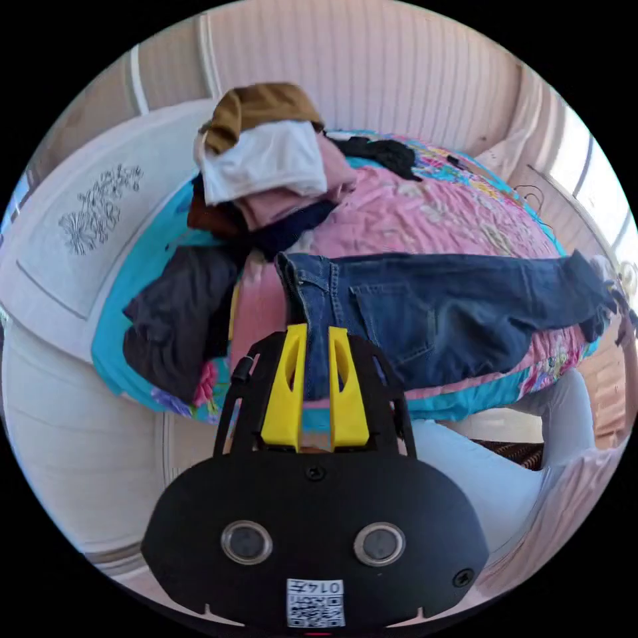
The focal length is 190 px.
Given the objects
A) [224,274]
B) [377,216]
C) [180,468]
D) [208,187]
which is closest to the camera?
[208,187]

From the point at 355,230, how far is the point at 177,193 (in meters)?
1.00

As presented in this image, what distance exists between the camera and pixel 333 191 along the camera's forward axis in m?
0.36

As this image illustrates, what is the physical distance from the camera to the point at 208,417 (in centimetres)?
35.9

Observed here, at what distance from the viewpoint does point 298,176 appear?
27.2 cm

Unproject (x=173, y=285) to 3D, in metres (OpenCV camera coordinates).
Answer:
(-0.347, -0.093, 0.351)

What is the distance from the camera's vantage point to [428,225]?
498 millimetres

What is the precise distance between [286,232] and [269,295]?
141 millimetres

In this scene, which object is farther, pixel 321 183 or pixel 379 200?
pixel 379 200

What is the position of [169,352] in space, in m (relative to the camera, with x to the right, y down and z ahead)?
(-0.296, 0.053, 0.291)

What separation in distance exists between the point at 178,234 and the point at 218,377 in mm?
594

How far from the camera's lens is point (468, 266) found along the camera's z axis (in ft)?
1.34

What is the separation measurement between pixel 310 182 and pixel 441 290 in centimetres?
36.0

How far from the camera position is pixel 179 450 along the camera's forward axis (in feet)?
2.74

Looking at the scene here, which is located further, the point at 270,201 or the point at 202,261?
the point at 202,261

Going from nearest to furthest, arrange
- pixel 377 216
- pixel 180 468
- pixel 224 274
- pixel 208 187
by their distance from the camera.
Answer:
1. pixel 208 187
2. pixel 224 274
3. pixel 377 216
4. pixel 180 468

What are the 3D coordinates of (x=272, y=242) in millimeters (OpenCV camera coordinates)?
(-106, -179, 375)

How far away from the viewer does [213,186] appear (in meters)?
0.26

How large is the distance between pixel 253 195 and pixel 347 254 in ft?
0.81

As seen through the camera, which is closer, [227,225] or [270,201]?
[270,201]

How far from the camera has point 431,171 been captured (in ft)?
2.50

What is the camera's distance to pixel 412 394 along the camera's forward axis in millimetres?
322

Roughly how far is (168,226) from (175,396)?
0.72 metres
